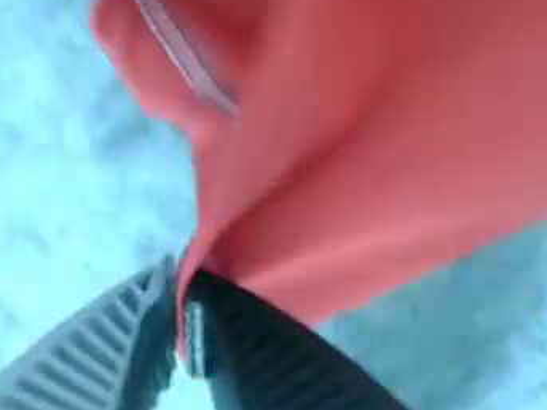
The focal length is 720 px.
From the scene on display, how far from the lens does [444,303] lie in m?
0.213

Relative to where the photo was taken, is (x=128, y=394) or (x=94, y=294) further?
(x=94, y=294)

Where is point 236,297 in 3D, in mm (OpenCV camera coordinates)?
(-6, 16, 123)

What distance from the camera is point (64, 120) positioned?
162 mm

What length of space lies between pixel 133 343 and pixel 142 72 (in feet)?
0.208

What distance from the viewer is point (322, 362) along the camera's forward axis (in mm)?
105

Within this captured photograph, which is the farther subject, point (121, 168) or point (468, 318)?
point (468, 318)

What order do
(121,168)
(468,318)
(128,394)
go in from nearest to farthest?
(128,394)
(121,168)
(468,318)

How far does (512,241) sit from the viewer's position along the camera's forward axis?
0.203 m

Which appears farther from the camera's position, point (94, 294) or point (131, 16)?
point (94, 294)

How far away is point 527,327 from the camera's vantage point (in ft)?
0.735

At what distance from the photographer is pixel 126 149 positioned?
0.169m

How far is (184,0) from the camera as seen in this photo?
0.460 ft

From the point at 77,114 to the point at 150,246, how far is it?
4.1cm

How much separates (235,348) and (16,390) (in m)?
0.031

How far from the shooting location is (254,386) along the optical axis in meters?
0.101

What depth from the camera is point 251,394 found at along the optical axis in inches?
3.91

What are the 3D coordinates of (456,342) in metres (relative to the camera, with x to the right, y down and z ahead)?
(0.055, 0.041, 0.223)

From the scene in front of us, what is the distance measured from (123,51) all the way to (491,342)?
0.475 feet

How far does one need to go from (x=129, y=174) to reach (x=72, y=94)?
0.97 inches

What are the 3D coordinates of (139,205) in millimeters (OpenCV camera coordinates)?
(-33, 0, 178)

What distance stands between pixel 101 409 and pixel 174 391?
0.406 ft

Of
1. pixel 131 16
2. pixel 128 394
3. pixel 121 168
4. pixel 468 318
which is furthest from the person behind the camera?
pixel 468 318
